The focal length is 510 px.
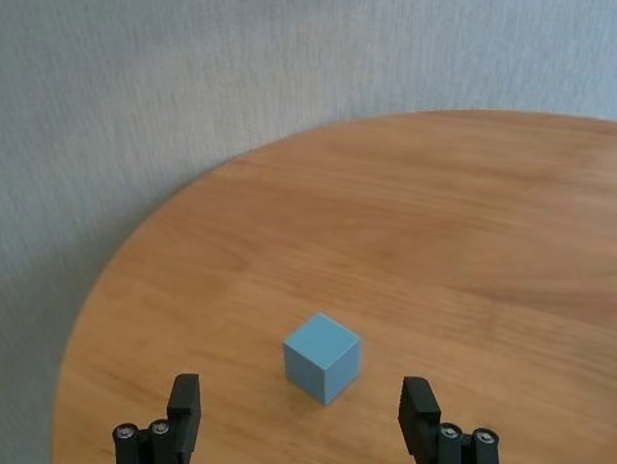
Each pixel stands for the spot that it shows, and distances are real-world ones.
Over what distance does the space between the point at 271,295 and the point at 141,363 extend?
0.10 m

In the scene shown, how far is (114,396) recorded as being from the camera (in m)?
0.28

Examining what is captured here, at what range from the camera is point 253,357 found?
29.7 centimetres

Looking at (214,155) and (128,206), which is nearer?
(128,206)

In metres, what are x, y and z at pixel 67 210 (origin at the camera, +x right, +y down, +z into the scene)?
(-0.209, -0.019, 0.425)

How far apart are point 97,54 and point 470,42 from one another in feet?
1.50

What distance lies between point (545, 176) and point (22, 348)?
1.632ft

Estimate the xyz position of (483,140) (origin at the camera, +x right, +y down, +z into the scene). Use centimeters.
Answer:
(16.9, -8.9, 51.3)

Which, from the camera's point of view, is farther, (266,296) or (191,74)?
(191,74)

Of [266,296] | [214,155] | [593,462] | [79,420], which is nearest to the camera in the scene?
[593,462]

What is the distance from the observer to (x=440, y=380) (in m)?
0.28

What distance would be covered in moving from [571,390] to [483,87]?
52.5 cm

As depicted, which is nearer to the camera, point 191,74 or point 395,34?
point 191,74

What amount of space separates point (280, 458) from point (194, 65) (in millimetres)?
335

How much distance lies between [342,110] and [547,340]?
34.9 cm

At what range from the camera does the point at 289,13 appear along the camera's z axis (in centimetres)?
47.8

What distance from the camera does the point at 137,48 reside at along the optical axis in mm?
405

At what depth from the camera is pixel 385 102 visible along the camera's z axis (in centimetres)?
60.8

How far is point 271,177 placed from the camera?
1.553 feet

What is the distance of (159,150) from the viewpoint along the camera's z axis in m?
0.46

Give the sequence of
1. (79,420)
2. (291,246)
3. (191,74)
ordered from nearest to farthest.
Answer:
(79,420) < (291,246) < (191,74)

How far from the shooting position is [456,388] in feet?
0.91

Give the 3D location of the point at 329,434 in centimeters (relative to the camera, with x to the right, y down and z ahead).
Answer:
(1.1, 10.3, 25.4)
